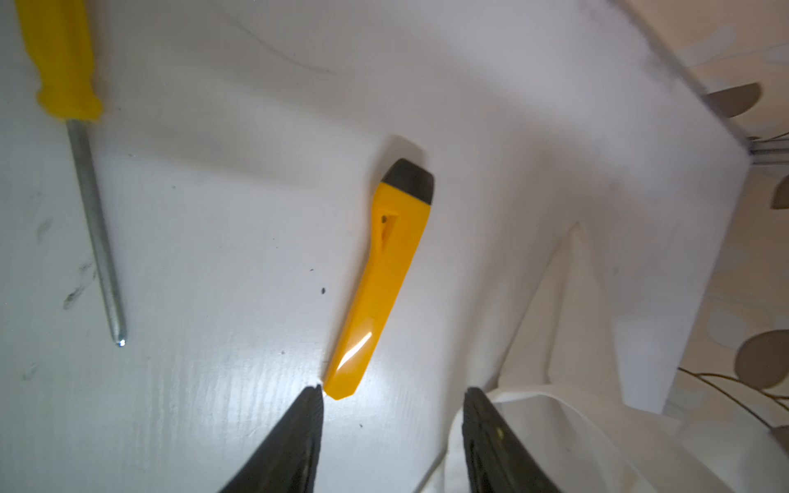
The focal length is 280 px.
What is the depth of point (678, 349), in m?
0.479
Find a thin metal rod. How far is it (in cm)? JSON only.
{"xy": [78, 130], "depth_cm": 11.3}
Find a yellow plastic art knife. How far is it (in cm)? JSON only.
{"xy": [404, 194], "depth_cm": 16.7}
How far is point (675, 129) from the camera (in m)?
0.326
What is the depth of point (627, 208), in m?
0.315
